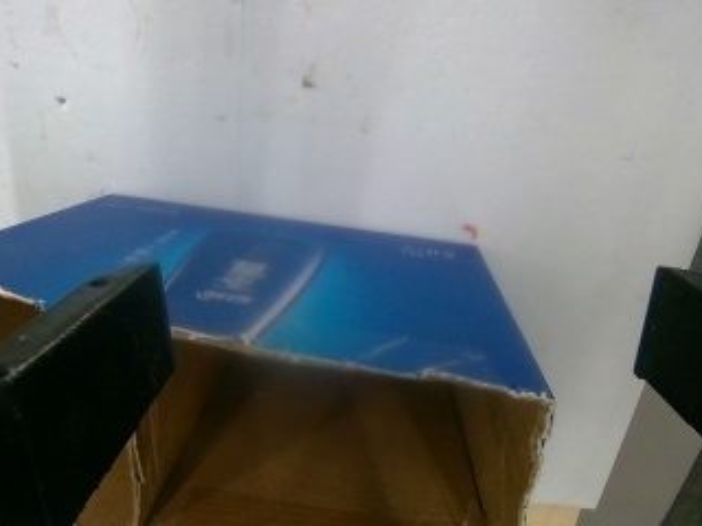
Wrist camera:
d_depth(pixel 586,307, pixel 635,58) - 5 centimeters
